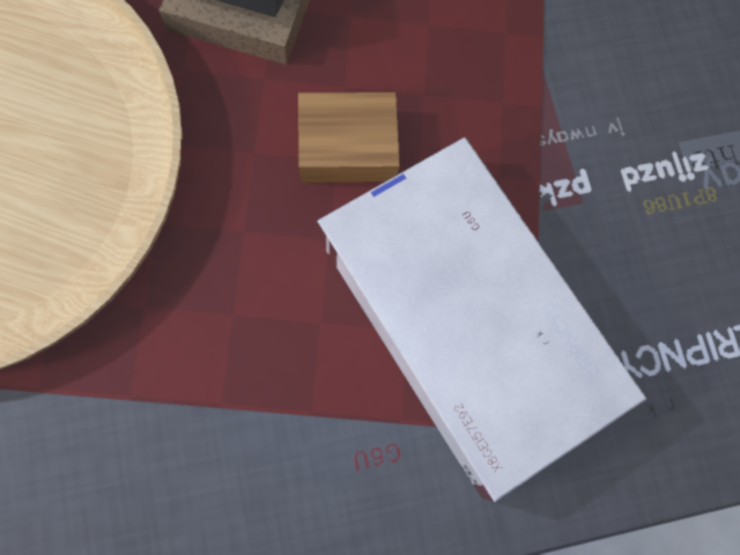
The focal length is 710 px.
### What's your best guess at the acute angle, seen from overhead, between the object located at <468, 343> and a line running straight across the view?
Roughly 58°

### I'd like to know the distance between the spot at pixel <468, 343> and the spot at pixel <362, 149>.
Roughly 4.0 in

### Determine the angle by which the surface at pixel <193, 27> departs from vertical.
Roughly 0°

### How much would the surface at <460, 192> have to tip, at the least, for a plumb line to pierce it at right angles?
Roughly 0°

